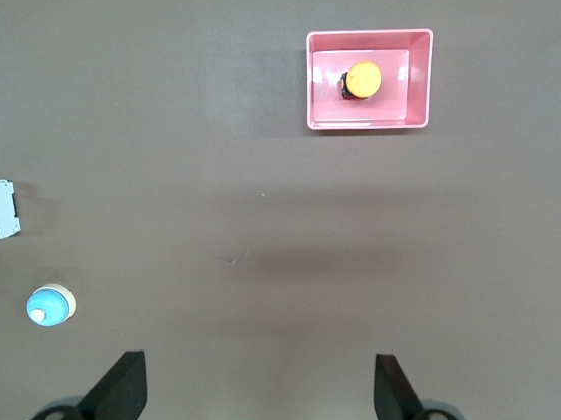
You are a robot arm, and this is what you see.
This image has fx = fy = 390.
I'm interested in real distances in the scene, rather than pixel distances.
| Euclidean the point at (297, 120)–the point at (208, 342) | 14.4 in |
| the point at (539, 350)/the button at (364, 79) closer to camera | the button at (364, 79) |
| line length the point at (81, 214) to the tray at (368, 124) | 17.0 in |
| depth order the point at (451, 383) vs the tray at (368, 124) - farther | the point at (451, 383) |
